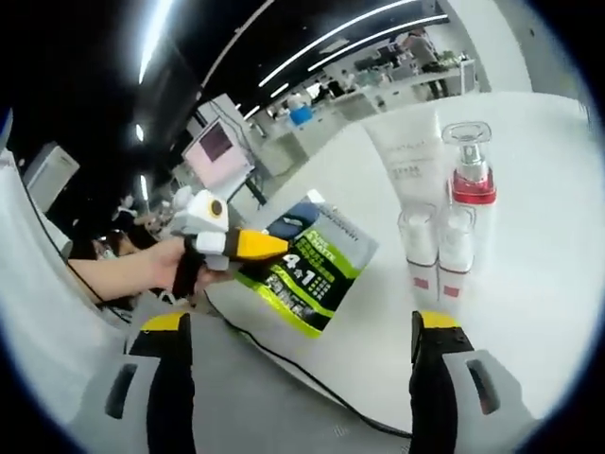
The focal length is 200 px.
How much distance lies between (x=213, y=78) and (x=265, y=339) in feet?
15.425

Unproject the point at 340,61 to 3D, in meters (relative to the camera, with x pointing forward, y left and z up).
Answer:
(3.224, -0.902, 3.665)

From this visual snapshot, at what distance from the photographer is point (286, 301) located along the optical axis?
174 millimetres

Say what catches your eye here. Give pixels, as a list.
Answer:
- clear bottle cap [468,142]

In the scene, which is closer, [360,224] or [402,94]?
[360,224]

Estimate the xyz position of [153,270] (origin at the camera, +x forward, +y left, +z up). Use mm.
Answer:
(220, 202, -58)

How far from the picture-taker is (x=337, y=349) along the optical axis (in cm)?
20.0

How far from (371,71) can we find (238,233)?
460.7cm

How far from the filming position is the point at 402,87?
164.0cm

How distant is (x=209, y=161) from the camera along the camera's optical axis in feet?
2.482

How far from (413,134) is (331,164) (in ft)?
1.970

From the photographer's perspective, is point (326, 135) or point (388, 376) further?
point (326, 135)

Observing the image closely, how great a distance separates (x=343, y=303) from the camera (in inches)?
9.78

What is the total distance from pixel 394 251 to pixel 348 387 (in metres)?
0.190

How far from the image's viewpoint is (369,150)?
0.602 m

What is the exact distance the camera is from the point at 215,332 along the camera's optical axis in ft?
1.075

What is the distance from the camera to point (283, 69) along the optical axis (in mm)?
3578

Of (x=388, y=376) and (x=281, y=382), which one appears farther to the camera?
(x=281, y=382)
